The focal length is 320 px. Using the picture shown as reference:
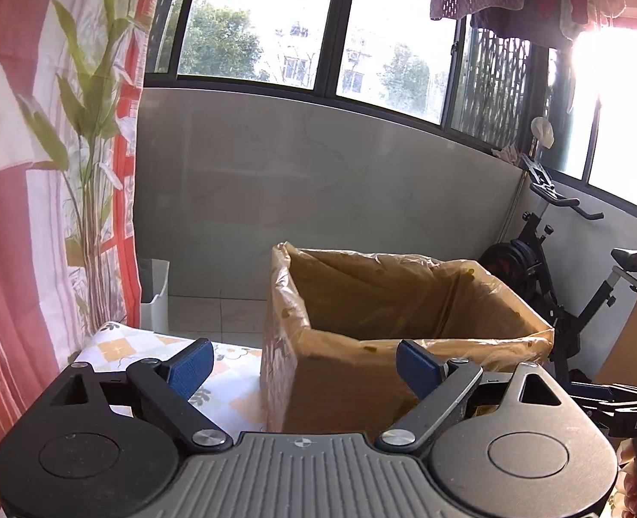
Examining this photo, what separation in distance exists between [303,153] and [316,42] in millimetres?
592

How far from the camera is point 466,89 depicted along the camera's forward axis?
1.62 metres

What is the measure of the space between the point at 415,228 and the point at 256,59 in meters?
1.20

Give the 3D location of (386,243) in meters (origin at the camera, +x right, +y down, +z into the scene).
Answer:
(0.361, -0.084, 1.693)

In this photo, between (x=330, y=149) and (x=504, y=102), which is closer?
(x=330, y=149)

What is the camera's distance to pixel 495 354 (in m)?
0.25

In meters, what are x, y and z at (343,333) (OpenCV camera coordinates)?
(0.034, 0.102, 0.435)

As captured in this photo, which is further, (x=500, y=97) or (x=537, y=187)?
(x=500, y=97)

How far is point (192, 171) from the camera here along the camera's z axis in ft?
4.21

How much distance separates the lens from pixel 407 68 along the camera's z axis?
1.48 meters

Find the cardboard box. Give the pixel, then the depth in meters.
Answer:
(336, 389), 0.233 meters

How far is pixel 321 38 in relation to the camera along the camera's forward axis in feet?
4.29

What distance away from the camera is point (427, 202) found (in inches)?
65.32

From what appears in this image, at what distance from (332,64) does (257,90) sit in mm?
400

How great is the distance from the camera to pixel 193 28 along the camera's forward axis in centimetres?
112.0

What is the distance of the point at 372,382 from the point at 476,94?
6.764ft

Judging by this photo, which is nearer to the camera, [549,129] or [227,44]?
[227,44]

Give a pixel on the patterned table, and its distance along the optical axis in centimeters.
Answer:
[139, 342], 47.1 centimeters

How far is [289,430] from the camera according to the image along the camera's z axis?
0.819ft
